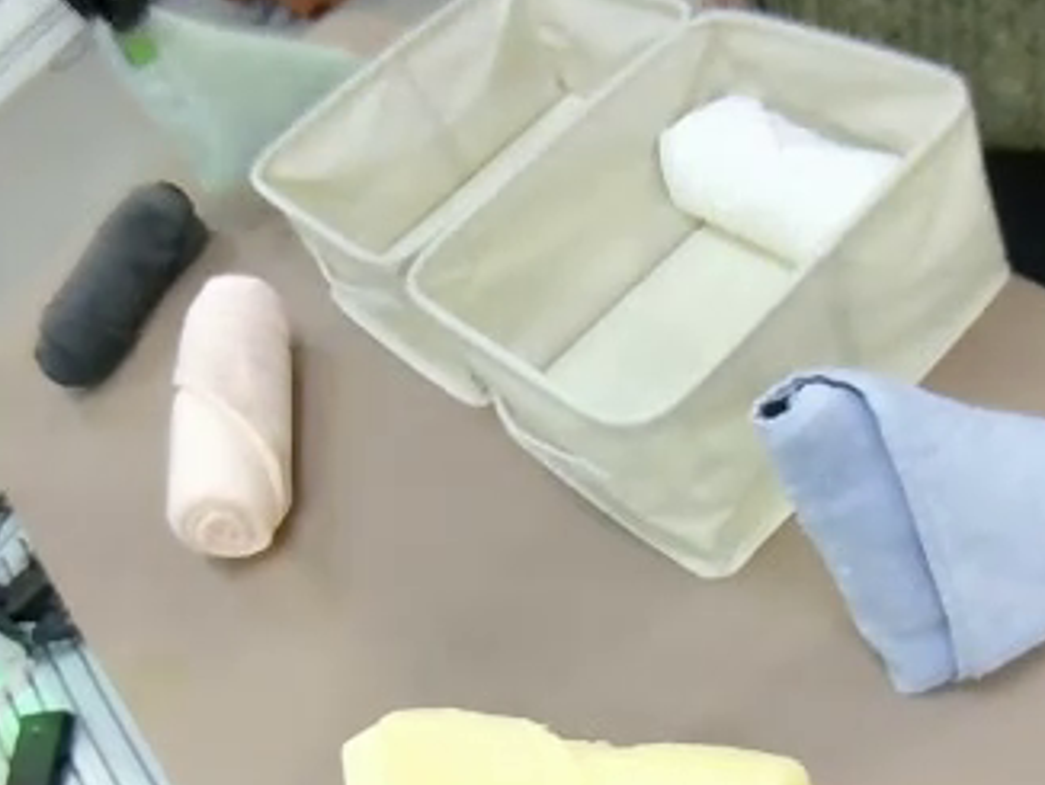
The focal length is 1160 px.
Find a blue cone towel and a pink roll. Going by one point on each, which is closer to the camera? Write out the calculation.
Blue cone towel: pixel (972, 530), depth ≈ 48.3 cm
Pink roll: pixel (232, 411), depth ≈ 76.8 cm
Depths: 48.3 < 76.8
Closer: blue cone towel
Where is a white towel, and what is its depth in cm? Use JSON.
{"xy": [751, 171], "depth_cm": 68.8}
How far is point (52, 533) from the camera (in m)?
0.897
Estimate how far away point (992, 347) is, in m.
0.646
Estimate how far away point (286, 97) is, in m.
0.923
